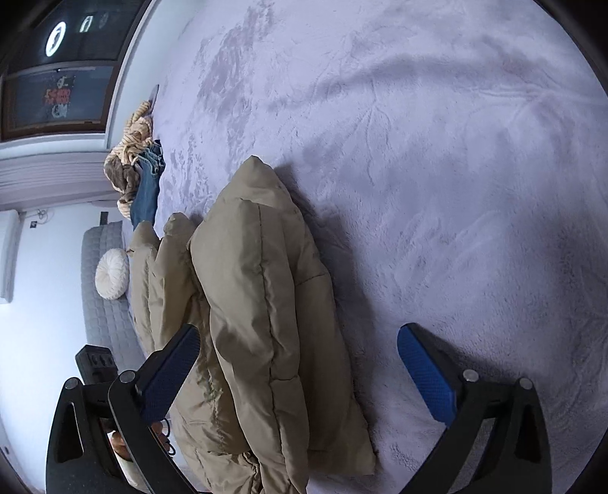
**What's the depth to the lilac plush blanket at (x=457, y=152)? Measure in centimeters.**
About 8.4 centimeters.

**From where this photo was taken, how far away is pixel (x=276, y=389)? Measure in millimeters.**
The depth is 101 millimeters.

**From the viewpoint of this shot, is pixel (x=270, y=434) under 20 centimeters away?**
yes

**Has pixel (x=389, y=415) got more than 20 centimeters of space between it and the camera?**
no

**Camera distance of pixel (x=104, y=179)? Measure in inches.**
That's 61.9 inches.

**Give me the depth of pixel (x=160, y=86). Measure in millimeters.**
908 millimeters from the camera.

